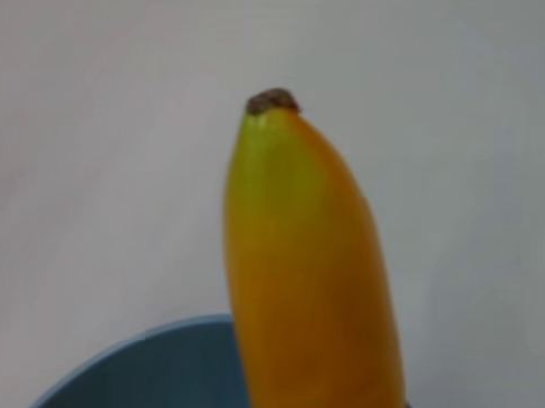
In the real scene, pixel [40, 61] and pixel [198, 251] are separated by 27 cm, point to point.
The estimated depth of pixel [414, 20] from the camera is 40 cm.
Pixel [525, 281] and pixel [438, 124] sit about 10 cm from each other.
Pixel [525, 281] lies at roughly 27 cm from the camera.
